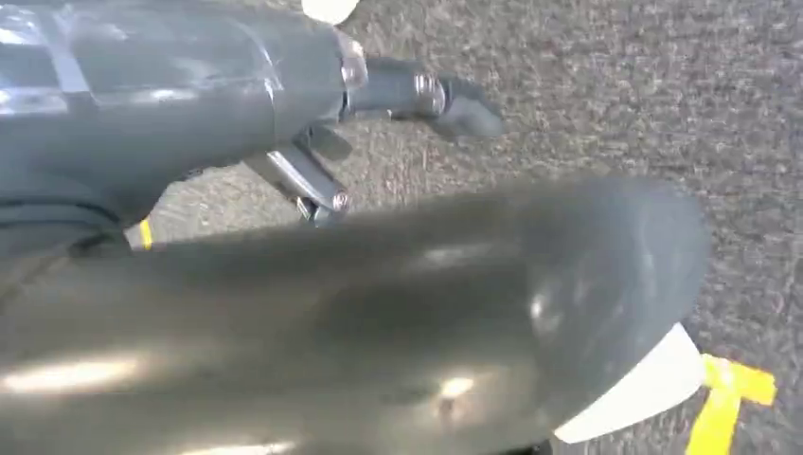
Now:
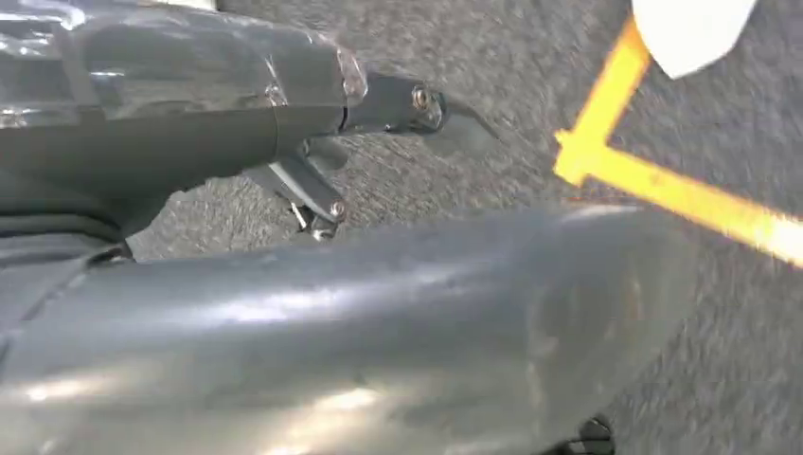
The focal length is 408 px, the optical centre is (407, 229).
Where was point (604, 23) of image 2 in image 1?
out of view
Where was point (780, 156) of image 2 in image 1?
out of view
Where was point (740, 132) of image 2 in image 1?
out of view
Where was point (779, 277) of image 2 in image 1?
out of view
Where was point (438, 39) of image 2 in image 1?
out of view
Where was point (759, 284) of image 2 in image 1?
out of view
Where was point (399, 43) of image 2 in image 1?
out of view
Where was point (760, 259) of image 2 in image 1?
out of view
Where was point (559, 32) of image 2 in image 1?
out of view
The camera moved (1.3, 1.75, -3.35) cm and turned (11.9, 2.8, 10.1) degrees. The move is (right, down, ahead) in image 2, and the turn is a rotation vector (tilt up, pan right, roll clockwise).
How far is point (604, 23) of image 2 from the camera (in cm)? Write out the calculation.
Match in image 1: out of view, so can't triangulate
Depth by eye ≈ 46.9 cm
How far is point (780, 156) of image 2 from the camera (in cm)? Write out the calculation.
Match in image 1: out of view, so can't triangulate
Depth by eye ≈ 41.7 cm
